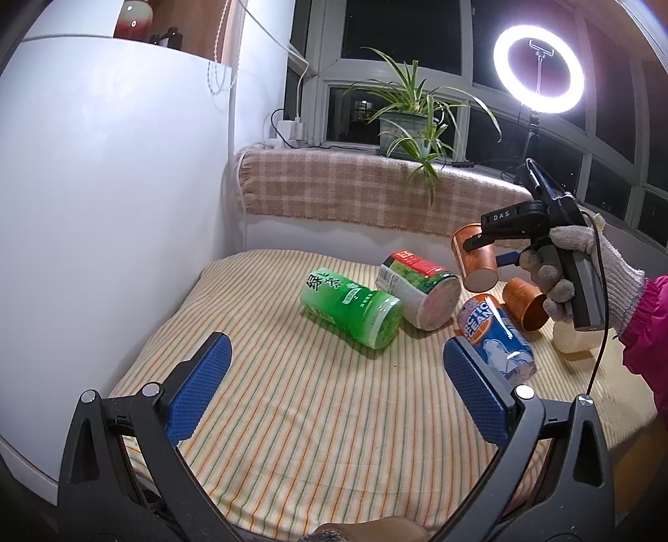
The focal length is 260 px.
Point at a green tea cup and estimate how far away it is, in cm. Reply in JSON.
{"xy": [353, 311], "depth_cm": 27.3}
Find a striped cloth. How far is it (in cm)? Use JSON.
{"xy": [292, 396], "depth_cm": 21.8}
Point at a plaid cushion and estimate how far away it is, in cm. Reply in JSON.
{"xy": [355, 192], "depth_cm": 46.9}
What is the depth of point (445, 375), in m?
0.248
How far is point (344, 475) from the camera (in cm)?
14.9
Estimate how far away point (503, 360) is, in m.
0.201
